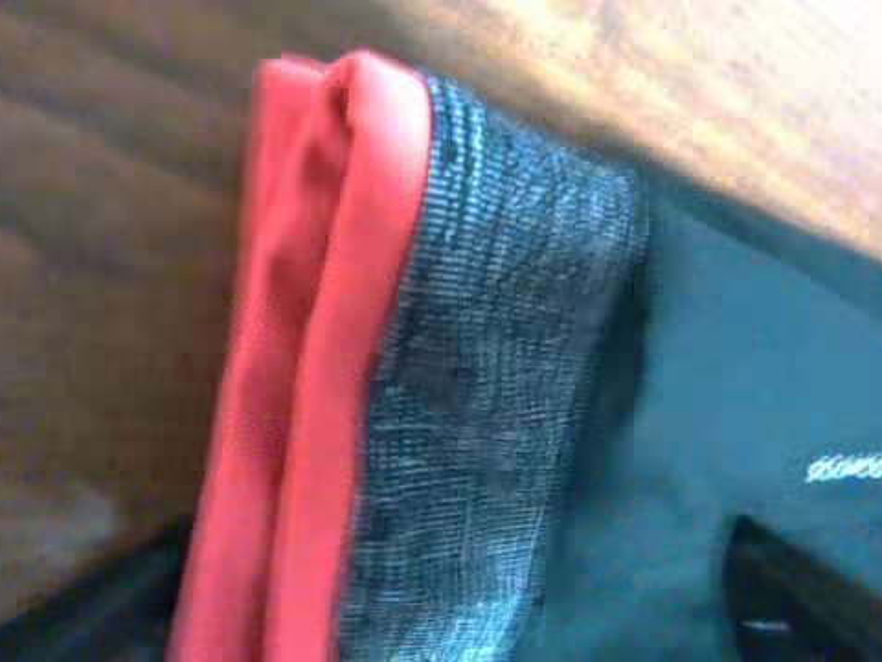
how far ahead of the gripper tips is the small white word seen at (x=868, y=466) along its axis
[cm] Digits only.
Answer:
8.3
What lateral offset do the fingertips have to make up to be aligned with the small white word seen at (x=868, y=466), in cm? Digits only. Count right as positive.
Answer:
+13.2
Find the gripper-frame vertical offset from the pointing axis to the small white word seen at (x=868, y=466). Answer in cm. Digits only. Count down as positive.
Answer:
+5.1
